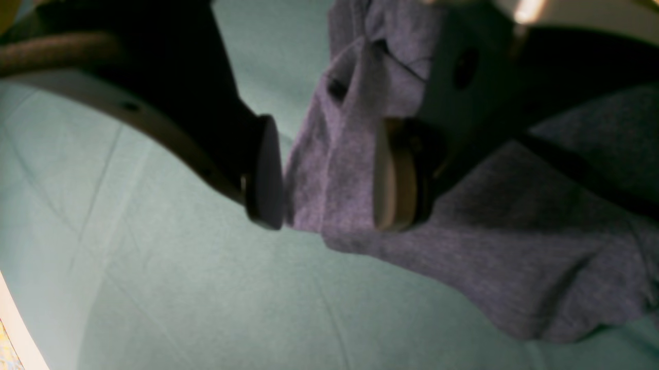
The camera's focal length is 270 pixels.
(1) How far is the T-shirt seen at 334,169 away from the point at 349,303? Answer in cm. Leave out the unit.
Solution: 11.0
(2) How far is the point at 341,176 away from the point at 438,220? Answer in cm. Leave out the unit.
Solution: 6.3
(3) How far is the point at 247,278 away from the point at 613,169? Answer in cm. Leave out the unit.
Solution: 26.7
(4) How far is the point at 423,341 away from the point at 254,260? Answer in cm. Leave out the unit.
Solution: 15.1
(5) I want the one farther from the camera, the T-shirt seen at 334,169 or the point at 247,278.
Solution: point at 247,278
(6) How far off is the point at 349,303 from whoever took this picture? Answer in cm. Leave out the unit.
Solution: 21.3
(7) In this image, which is closer: the point at 423,341 or the point at 613,169?
Solution: point at 613,169
(8) Compute the depth difference, the point at 254,260 minus the point at 438,220. Answer in cm. Leave out the unit.
Solution: 9.7
